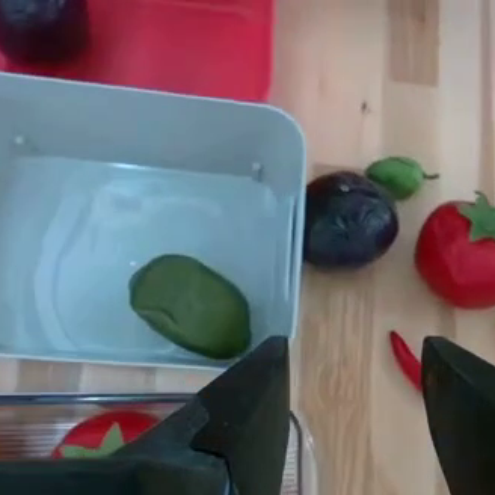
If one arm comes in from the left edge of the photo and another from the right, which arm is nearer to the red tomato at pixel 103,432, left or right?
left
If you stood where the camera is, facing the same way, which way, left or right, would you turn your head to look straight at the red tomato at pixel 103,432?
left
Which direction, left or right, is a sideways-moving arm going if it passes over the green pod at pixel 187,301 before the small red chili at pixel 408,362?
right
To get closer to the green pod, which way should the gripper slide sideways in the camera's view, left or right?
left
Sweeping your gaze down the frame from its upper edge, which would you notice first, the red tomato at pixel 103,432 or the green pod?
the green pod
